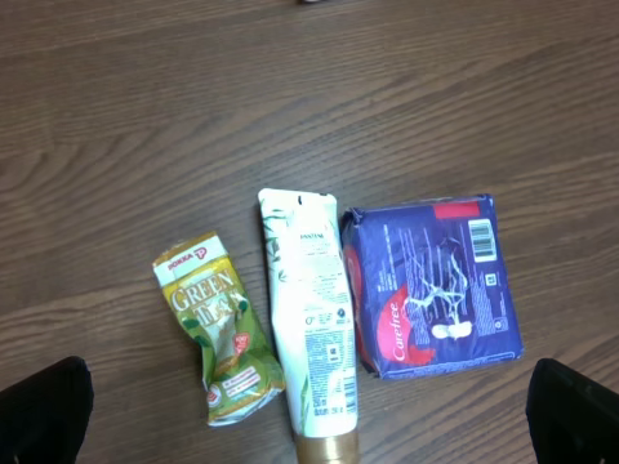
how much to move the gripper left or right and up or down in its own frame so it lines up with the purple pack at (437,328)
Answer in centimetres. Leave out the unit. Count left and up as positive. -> -9.9, -12.5
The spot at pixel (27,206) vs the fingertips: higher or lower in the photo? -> Higher
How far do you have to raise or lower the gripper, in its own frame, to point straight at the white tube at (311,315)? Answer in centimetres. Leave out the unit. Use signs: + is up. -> -12.3
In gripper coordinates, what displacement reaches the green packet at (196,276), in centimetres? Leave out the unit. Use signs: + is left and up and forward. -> 7.7, -8.9, 18.7
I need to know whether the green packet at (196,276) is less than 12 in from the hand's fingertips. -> Yes
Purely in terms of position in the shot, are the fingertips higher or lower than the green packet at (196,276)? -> Lower
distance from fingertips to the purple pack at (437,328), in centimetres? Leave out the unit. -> 23.6
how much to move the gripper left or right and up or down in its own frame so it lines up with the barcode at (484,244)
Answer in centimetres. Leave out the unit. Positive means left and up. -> -13.9, -7.6
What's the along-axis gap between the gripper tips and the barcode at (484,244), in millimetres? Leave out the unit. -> 213
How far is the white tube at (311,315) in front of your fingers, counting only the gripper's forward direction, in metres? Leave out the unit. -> 0.187
